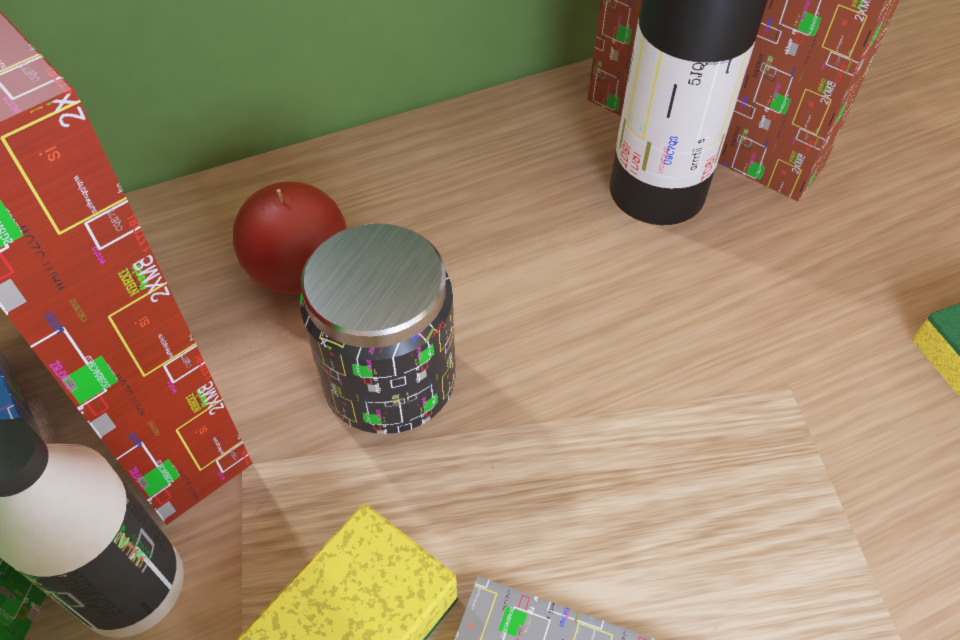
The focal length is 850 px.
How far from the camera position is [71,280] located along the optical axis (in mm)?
346

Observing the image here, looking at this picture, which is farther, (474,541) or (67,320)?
(474,541)

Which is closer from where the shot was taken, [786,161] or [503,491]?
[503,491]

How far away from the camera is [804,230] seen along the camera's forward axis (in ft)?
2.128

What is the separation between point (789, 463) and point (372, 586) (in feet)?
0.884

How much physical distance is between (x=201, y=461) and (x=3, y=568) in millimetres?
110

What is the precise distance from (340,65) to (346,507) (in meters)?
0.349

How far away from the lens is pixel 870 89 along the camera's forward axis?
746 millimetres

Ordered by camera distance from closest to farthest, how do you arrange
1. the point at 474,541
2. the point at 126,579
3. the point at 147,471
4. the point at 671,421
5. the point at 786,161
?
1. the point at 126,579
2. the point at 147,471
3. the point at 474,541
4. the point at 671,421
5. the point at 786,161

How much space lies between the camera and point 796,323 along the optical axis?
1.960ft

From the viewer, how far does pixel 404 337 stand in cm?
46.6

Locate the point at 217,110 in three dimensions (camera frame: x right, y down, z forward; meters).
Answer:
(-0.201, -0.160, 0.651)

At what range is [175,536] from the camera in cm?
50.5

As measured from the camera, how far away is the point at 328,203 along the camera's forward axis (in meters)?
0.580

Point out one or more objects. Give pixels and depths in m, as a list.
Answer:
- jar (380, 326): 0.458 m

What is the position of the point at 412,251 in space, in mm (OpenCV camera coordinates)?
(-39, -39, 489)

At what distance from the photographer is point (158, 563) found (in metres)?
0.451

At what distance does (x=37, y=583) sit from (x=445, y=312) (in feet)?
0.801
